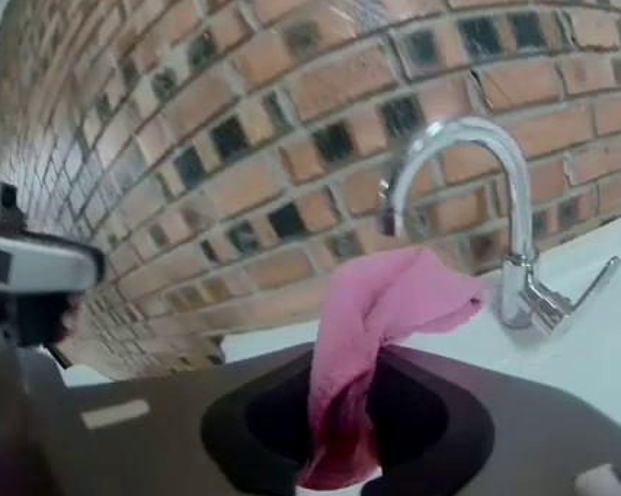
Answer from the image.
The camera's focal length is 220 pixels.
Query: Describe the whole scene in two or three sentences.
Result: A pink cloth hangs in front of a dark, rounded shape in the lower middle of the view. A shiny curved faucet stands on a white surface to the right, with a wall of orange and dark bricks behind it. A blurry grey and black object is at the left edge.
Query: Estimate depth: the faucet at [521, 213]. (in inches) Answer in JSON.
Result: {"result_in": 5.6}
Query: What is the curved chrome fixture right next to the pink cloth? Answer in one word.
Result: Faucet
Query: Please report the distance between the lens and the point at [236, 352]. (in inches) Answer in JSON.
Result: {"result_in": 16.0}
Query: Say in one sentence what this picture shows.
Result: The picture shows a pink cloth near a chrome faucet on a white surface, with a patterned brick wall behind.
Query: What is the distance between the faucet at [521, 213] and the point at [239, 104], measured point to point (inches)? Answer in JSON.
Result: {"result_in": 12.6}
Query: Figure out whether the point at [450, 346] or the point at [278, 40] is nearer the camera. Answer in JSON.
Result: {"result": "point at [278, 40]"}
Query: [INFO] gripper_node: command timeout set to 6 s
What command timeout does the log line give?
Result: 6 s
